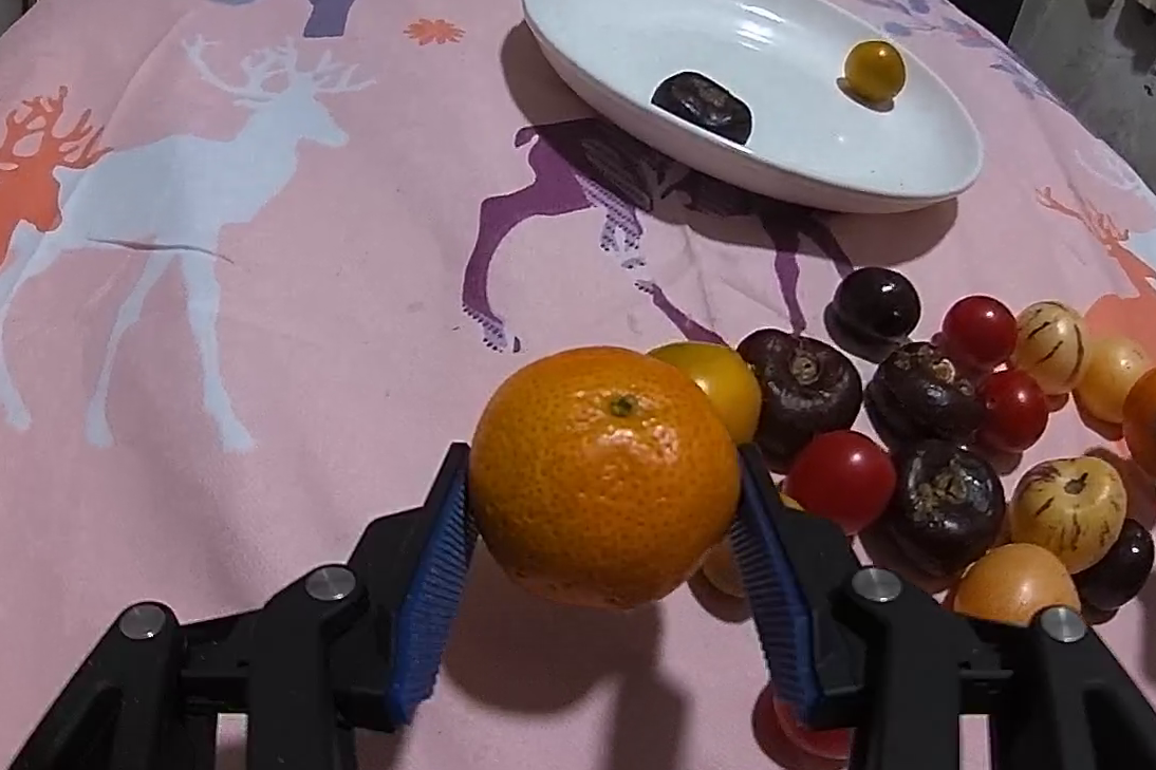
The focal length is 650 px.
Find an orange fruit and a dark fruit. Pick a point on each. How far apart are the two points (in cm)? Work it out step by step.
Orange fruit: pixel (601, 465), depth ≈ 9.6 cm
Dark fruit: pixel (695, 98), depth ≈ 26.0 cm
Offset in the image plane ≈ 11.6 cm
Depth offset = 26.0 − 9.6 = 16.4 cm
Straight-line distance = √(offset in the image plane² + depth offset²) = √(11.6² + 16.4²) = 20.1 cm
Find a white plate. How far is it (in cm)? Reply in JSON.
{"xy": [619, 21], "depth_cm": 35.3}
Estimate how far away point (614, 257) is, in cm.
23.3
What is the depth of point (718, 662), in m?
0.140
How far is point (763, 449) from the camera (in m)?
0.183
